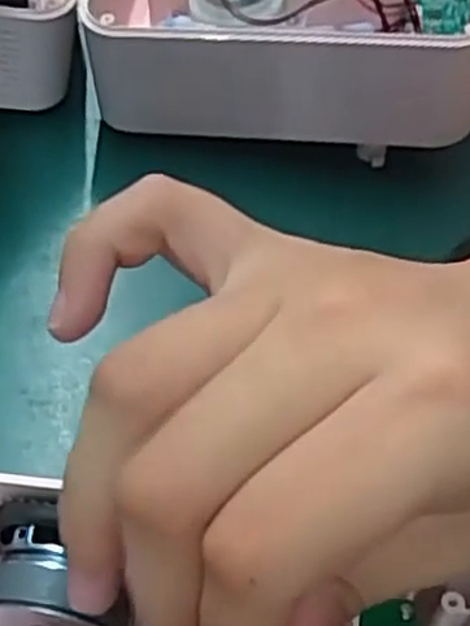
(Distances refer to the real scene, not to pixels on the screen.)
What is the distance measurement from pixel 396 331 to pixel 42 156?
0.227 meters

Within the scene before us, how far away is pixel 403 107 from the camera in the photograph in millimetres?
294

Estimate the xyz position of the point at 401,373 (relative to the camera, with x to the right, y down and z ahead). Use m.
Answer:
(0.025, 0.010, 0.139)

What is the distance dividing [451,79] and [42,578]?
0.194 m

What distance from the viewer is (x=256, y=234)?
0.579 feet

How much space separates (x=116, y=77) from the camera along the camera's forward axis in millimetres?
297

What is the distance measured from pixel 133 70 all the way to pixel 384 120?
8.1cm

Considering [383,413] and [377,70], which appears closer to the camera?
[383,413]

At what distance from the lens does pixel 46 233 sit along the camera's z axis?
1.211 ft

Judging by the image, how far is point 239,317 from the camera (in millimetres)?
155

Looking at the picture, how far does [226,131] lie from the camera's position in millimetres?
308

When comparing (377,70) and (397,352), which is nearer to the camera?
(397,352)

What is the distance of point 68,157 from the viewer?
0.343 metres

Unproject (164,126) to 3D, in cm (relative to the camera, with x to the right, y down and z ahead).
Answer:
(-2.5, -6.2, 31.0)

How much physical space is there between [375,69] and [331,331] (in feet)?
0.519

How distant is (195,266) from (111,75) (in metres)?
0.145

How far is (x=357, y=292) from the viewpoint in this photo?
15.6 centimetres

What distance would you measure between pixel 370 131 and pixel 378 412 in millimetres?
181

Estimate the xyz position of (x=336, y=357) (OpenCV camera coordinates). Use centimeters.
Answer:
(1.6, 0.7, 14.3)

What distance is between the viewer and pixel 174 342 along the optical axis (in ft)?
0.488
